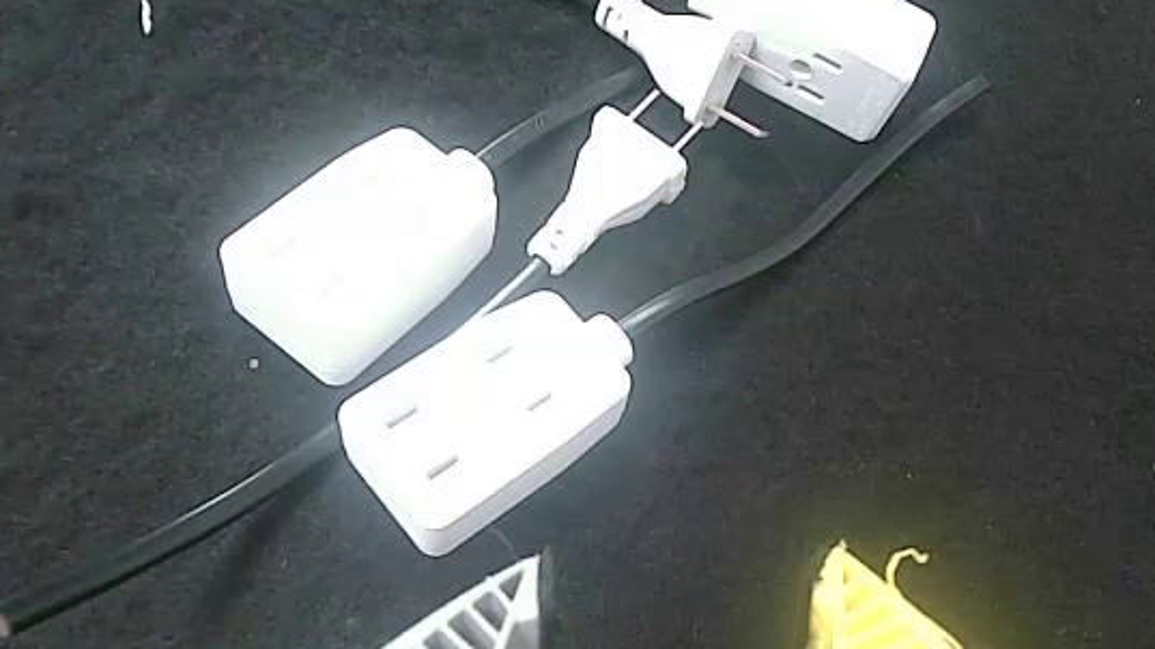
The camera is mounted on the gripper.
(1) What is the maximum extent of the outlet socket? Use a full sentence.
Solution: Taking its longest dimension, the outlet socket measures about 5.7 cm.
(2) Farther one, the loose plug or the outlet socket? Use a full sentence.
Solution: Between the outlet socket and the loose plug, the one that lies farther from the camera is the loose plug.
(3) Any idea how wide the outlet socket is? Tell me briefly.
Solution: Edge to edge, the outlet socket spans 3.2 cm.
